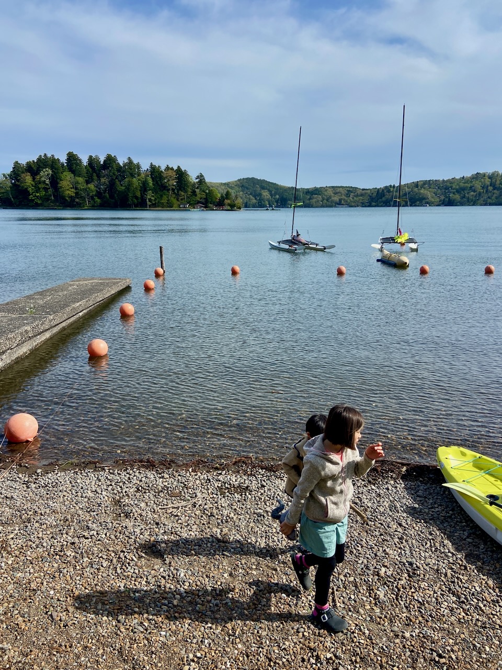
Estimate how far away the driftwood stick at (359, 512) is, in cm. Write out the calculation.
Edge pixels: (349, 503), (368, 522)
Actual span ≈ 30.9 cm
Span in the image = √((368 - 349)² + (522 - 503)²) = 27 px
Focal length ≈ 450 px
Depth = focal length · actual span / span in the image = 450 · 30.9 / 27 = 515.0 cm
